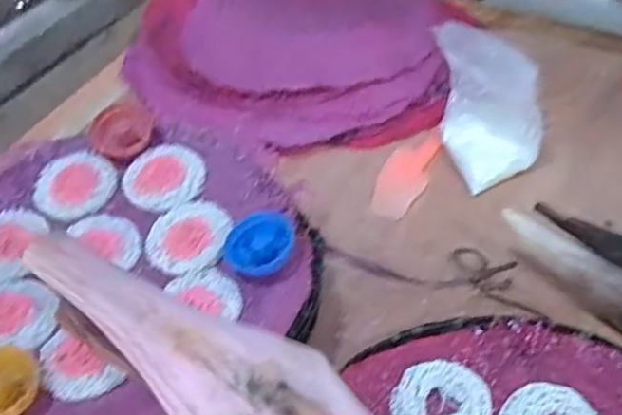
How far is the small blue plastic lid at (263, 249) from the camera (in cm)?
53.5
